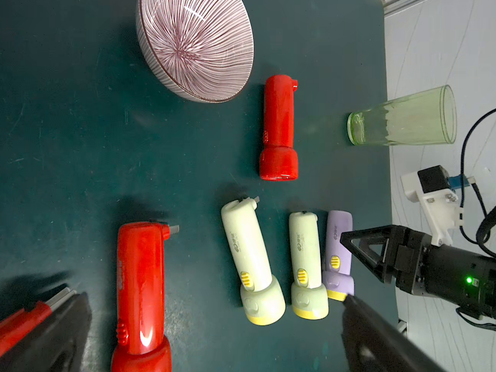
Straight-line range from the fingertips to the striped bowl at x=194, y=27: 0.233 meters.
